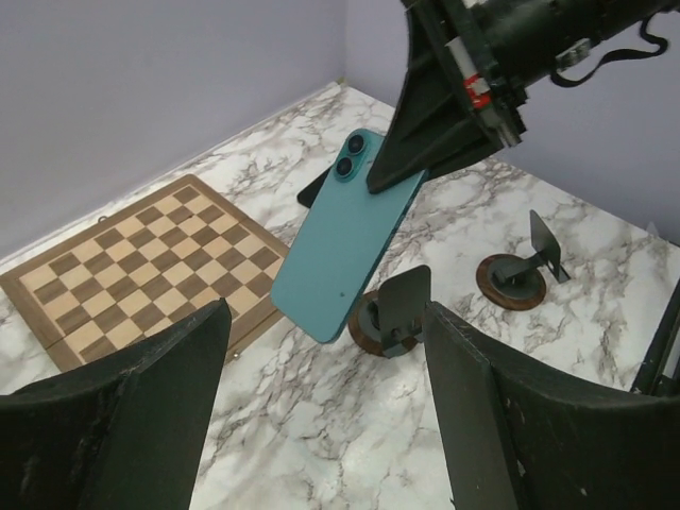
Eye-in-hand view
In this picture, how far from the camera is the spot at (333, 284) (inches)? 11.2
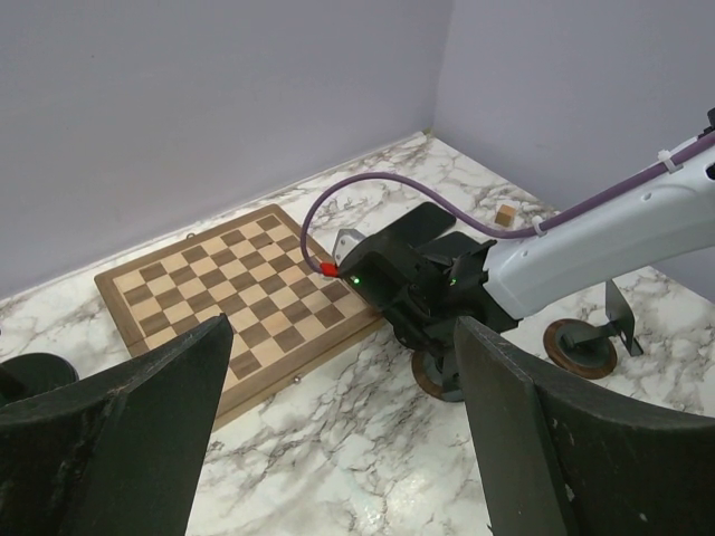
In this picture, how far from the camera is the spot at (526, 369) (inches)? 3.8
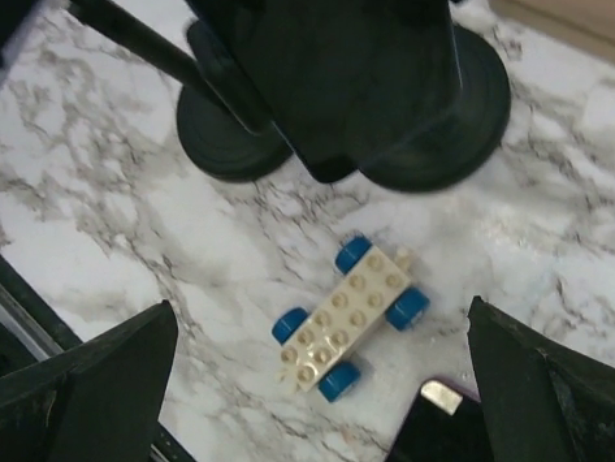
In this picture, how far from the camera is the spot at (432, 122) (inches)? 8.5
